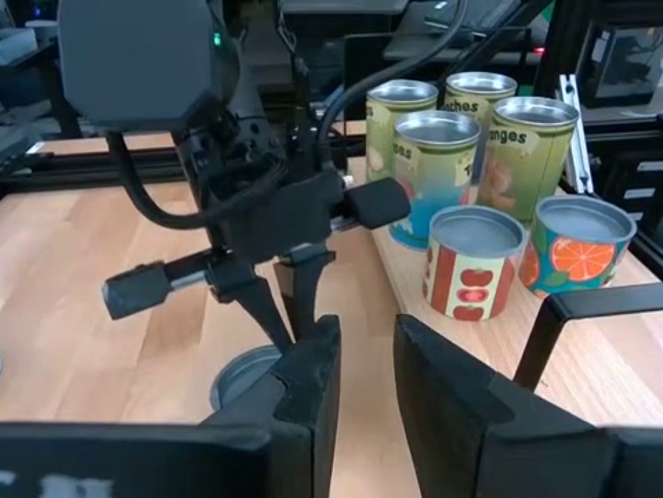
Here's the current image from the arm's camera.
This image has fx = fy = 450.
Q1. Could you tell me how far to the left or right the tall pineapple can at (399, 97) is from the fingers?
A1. 6.0 centimeters to the right

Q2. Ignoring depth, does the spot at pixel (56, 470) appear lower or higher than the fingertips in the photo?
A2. lower

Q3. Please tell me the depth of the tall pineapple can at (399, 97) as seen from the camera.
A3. roughly 41.4 centimeters

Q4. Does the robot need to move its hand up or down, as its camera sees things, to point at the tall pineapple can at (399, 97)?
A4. up

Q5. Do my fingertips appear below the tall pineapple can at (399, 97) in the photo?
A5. yes

